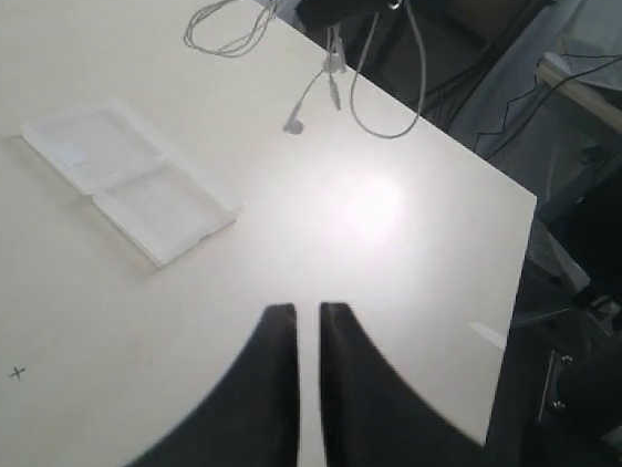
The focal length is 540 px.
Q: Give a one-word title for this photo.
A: Workspace
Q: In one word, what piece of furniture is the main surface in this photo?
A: Table
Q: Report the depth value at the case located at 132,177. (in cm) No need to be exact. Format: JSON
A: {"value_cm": 50}
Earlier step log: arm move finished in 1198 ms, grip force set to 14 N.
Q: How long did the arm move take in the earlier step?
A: 1198 ms
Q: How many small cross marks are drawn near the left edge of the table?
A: There is one small cross mark.
